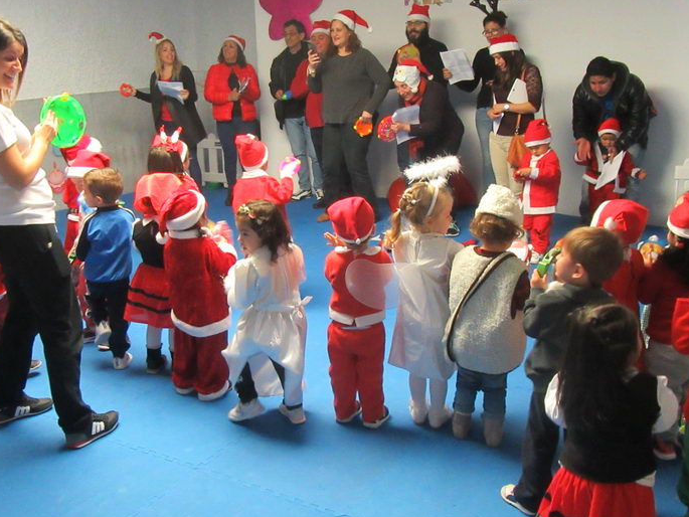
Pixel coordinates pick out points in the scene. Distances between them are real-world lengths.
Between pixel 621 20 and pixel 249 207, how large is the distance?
4.26m

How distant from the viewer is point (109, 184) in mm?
3706

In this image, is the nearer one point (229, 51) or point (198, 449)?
point (198, 449)

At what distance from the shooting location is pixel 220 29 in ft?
29.1

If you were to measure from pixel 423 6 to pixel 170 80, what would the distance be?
2.55 meters

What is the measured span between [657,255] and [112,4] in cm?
687

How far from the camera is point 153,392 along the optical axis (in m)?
3.67

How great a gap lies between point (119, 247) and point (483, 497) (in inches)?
84.4

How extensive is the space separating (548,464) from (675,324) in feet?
2.15

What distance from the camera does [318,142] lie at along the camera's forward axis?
7.46 metres

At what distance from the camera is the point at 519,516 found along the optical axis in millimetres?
2647

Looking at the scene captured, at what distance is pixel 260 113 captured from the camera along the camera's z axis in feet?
26.6

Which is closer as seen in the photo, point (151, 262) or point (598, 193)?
point (151, 262)

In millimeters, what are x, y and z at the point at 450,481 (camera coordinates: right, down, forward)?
(395, 836, 2858)

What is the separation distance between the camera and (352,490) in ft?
9.28

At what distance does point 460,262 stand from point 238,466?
47.1 inches

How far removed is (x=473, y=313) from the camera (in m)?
2.86

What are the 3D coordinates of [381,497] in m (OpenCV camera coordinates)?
(0.13, 0.87, 2.78)

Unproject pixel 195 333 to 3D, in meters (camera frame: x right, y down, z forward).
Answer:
(-0.68, 0.34, 3.44)

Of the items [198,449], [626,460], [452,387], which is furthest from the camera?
[452,387]

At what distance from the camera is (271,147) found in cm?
820

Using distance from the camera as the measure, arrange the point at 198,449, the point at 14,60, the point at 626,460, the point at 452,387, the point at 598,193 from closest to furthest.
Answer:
1. the point at 626,460
2. the point at 14,60
3. the point at 198,449
4. the point at 452,387
5. the point at 598,193

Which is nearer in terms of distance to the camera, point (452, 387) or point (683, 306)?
point (683, 306)
